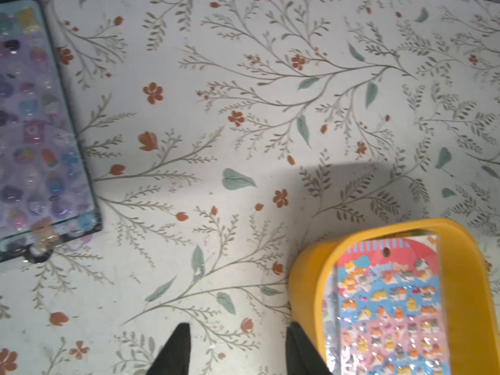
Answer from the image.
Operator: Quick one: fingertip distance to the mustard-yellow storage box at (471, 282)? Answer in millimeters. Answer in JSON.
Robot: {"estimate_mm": 216}
